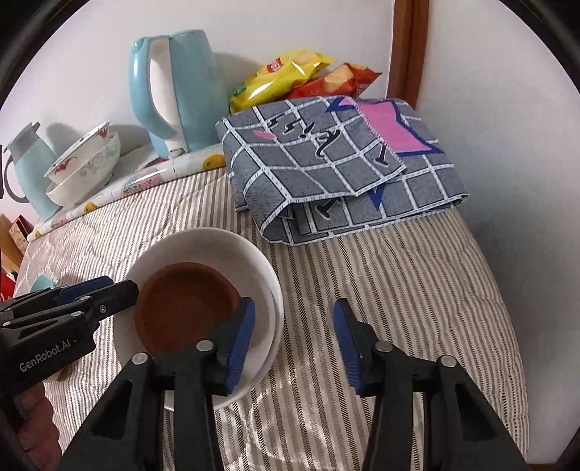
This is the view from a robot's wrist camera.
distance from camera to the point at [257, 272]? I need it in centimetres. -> 13.6cm
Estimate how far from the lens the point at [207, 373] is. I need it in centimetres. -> 6.5cm
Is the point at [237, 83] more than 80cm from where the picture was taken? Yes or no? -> No
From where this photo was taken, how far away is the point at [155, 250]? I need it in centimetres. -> 13.7cm
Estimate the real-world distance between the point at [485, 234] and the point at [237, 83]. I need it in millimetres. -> 541mm
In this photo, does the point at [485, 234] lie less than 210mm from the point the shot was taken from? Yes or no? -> No
